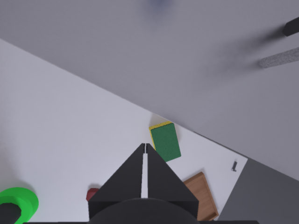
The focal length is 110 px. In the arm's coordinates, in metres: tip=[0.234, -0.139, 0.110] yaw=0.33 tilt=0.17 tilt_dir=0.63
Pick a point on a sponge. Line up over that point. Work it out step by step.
Sponge: at (165, 140)
Spot straight below the gripper: (138, 125)
Offset right in the image ≈ 0.067 m
Offset up in the image ≈ -0.032 m
Image right, in the arm's axes = (cos(yaw), sin(yaw)) = (cos(0.33), sin(0.33)) = (0.946, 0.324)
Image up, in the arm's axes = (-sin(yaw), cos(yaw)) = (-0.324, 0.946)
Move = offset right × image right + offset up × image up = 0.067 × (0.946, 0.324) + (-0.032) × (-0.324, 0.946) = (0.074, -0.009) m
Goal = tip + move = (0.234, -0.139) + (0.074, -0.009) = (0.308, -0.148) m
Distance to move = √(0.074² + (-0.009)²) = 0.075 m
Lined up before moving (within 0.02 m)? 0.075 ≥ 0.02, so no
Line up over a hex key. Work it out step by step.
Hex key: at (234, 166)
Spot straight below the gripper: (138, 125)
Offset right in the image ≈ 0.324 m
Offset up in the image ≈ -0.144 m
Image right, in the arm's axes = (cos(yaw), sin(yaw)) = (cos(0.33), sin(0.33)) = (0.946, 0.324)
Image up, in the arm's axes = (-sin(yaw), cos(yaw)) = (-0.324, 0.946)
Move = offset right × image right + offset up × image up = 0.324 × (0.946, 0.324) + (-0.144) × (-0.324, 0.946) = (0.353, -0.031) m
Goal = tip + move = (0.234, -0.139) + (0.353, -0.031) = (0.587, -0.170) m
Distance to move = √(0.353² + (-0.031)²) = 0.354 m
Lined up before moving (within 0.02 m)? 0.354 ≥ 0.02, so no
